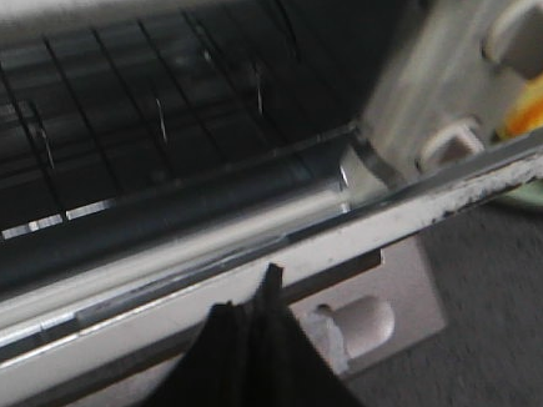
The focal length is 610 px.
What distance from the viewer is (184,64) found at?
384mm

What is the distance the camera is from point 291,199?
32.0cm

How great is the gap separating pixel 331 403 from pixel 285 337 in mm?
22

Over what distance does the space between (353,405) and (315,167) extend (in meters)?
0.26

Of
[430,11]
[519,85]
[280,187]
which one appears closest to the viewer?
[430,11]

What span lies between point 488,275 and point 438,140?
0.11 meters

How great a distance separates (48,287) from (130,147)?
10.4 cm

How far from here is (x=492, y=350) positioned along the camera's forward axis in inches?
12.85

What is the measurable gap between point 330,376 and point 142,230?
22.1cm

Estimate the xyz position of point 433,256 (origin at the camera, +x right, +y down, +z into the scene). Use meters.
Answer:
(0.094, 0.031, 0.358)

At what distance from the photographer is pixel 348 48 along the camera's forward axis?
11.65 inches

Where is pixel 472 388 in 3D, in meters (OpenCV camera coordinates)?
(0.101, 0.093, 0.312)

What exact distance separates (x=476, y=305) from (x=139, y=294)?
0.767 ft

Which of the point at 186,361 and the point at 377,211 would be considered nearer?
the point at 186,361

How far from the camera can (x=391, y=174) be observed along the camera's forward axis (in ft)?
0.99

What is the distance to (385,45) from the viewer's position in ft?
0.90

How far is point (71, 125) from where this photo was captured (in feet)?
1.13

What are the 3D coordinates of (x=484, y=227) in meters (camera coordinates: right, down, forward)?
(0.129, 0.015, 0.376)

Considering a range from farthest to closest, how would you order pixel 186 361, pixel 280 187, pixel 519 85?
pixel 280 187 → pixel 519 85 → pixel 186 361

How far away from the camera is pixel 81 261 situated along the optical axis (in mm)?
280

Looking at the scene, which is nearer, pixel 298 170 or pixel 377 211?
pixel 377 211

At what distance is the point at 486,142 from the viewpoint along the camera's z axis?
311 mm

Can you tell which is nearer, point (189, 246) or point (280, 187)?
point (189, 246)
